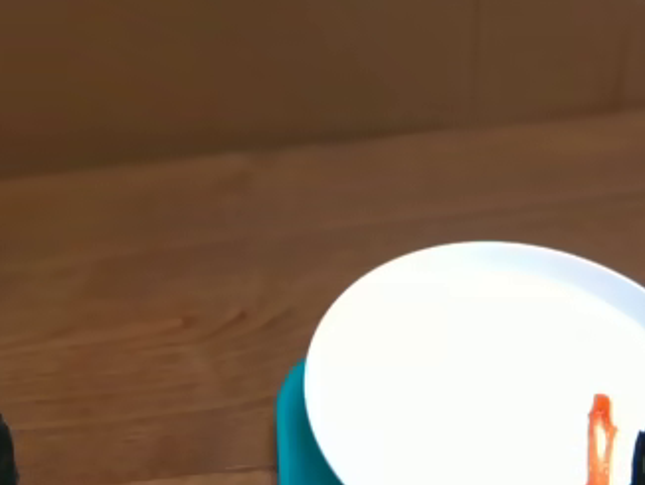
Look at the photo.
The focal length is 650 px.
- Compute the depth of the plate at pixel [471, 343] in camera coordinates.
(1) 8.4 inches
(2) 32.7 inches
(3) 20.7 inches
(4) 13.2 inches
- (4) 13.2 inches
- Relative to the hand, does the plate at pixel [471, 343] fall on the left or right?
(1) left
(2) right
- (2) right
